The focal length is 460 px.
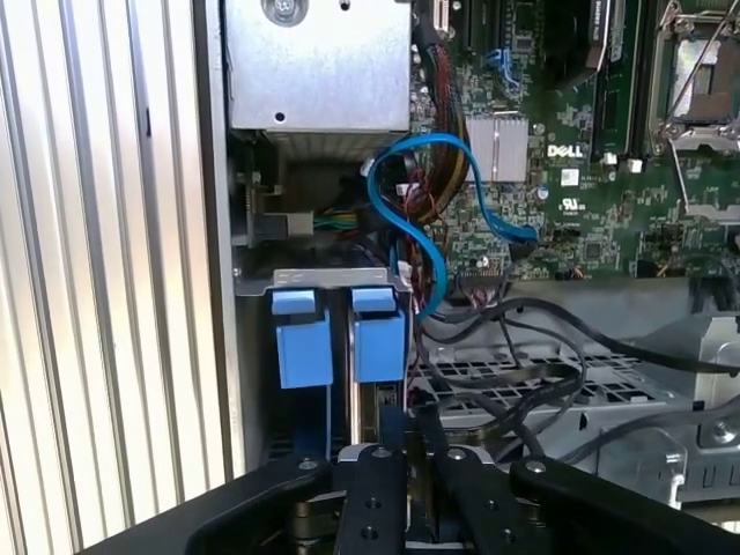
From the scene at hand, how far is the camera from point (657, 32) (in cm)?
31.2

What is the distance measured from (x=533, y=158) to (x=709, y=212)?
0.404 feet

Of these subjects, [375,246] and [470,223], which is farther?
[470,223]

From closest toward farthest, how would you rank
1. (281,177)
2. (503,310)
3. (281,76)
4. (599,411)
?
(281,76) → (281,177) → (599,411) → (503,310)

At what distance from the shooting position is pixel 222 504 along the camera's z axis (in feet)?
0.28

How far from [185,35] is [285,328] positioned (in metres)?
0.23

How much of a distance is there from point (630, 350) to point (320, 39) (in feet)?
0.94

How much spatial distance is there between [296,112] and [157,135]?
7.31 inches

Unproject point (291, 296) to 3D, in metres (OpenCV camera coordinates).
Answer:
(-0.029, 0.005, 0.175)

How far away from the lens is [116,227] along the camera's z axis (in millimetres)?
303

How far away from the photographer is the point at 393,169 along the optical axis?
0.28 meters

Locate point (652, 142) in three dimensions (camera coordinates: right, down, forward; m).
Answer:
(0.205, -0.102, 0.327)

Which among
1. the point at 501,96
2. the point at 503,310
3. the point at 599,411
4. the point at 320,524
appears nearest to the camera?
the point at 320,524

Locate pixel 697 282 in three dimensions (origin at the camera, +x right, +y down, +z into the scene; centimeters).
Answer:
(26.4, -0.1, 36.3)

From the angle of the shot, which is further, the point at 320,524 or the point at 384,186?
the point at 384,186

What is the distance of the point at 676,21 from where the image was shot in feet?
1.02

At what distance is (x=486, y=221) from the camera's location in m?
0.32

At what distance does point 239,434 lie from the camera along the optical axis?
0.561ft

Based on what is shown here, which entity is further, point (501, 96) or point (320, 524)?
point (501, 96)

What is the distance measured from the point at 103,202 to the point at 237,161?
17.6 cm

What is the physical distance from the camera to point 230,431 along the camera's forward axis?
171 mm

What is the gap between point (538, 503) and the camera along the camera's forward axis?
93 mm

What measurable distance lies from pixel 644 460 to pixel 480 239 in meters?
0.17
